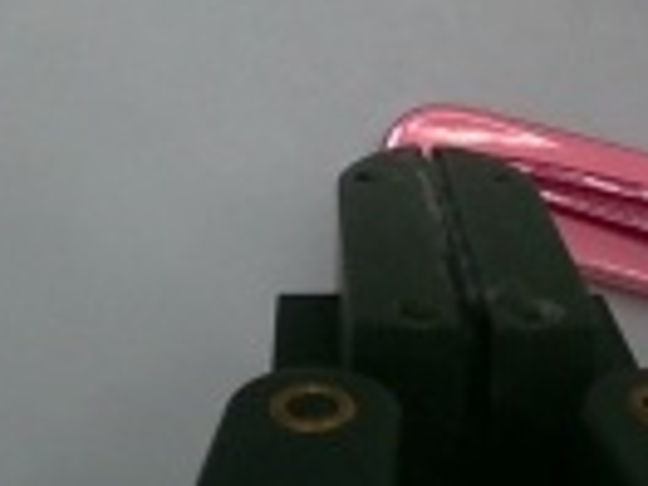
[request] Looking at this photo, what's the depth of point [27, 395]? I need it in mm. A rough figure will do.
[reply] 128
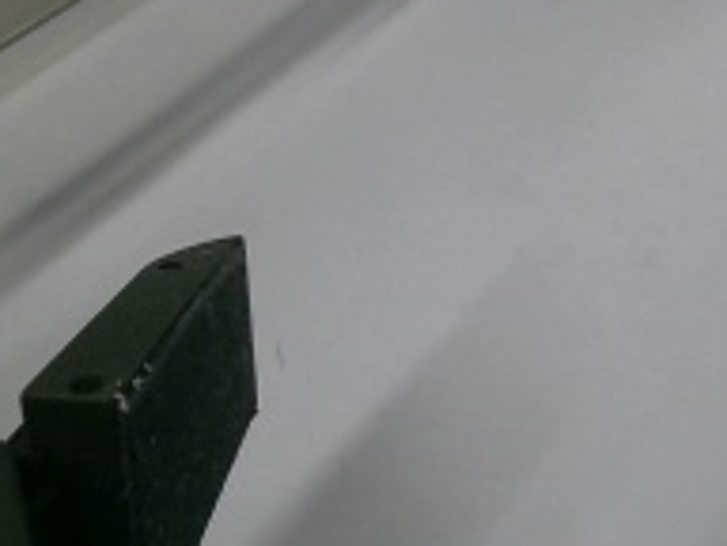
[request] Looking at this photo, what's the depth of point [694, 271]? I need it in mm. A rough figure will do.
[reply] 165
